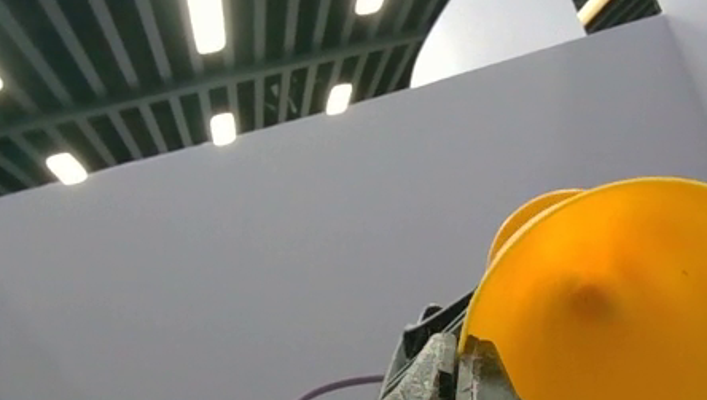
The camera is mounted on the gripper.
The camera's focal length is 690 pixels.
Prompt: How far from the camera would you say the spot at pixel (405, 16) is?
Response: 147 inches

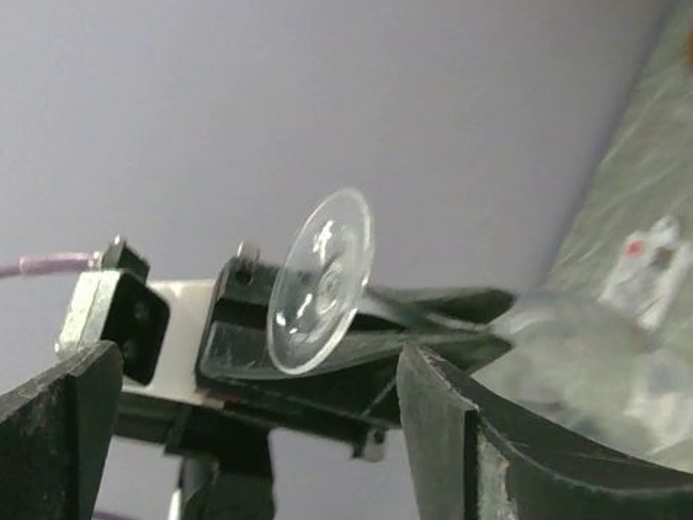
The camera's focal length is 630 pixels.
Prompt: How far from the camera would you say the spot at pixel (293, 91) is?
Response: 26 inches

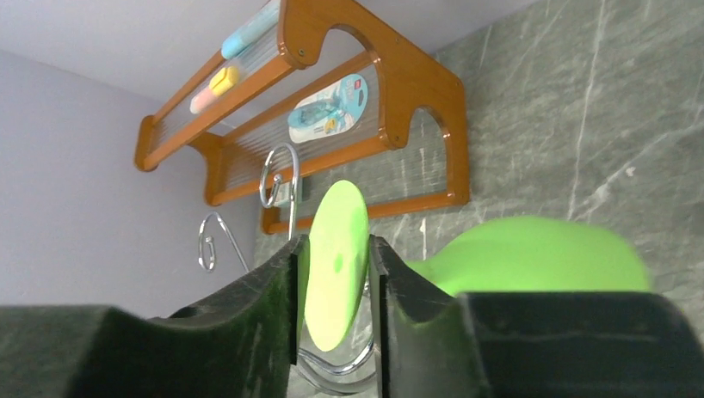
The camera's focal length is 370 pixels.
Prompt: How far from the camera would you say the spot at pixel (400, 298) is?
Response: 3 inches

